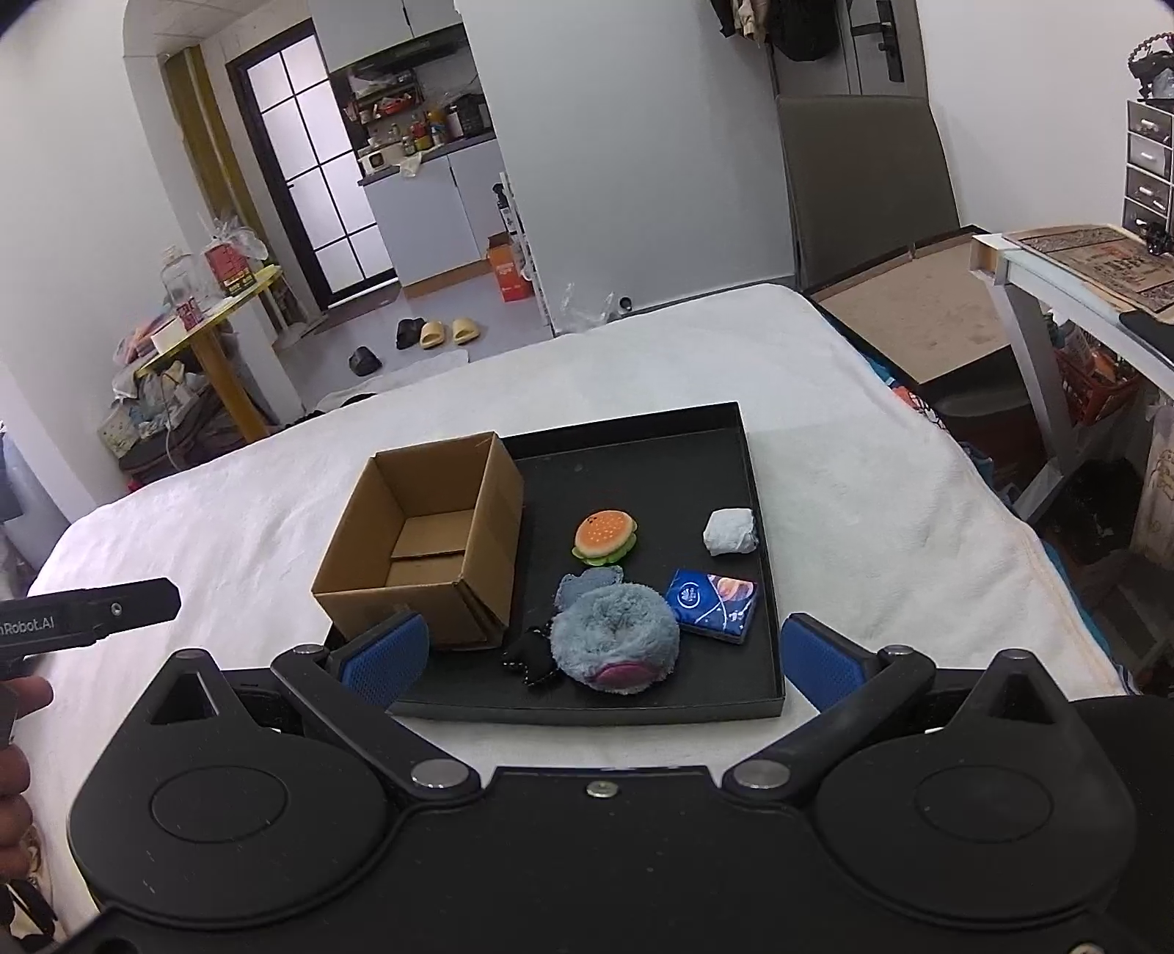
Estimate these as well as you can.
### Is the fluffy blue plush positioned on the right or on the left of the cardboard box located at [426, 544], as seen in the image?
Right.

### Is it left or right that the tray located at [764, 588] needs to move in order to be horizontally centred in the image?
Left.

### Does the fluffy blue plush span less than 5.6 centimetres in width? Answer yes or no.
No.

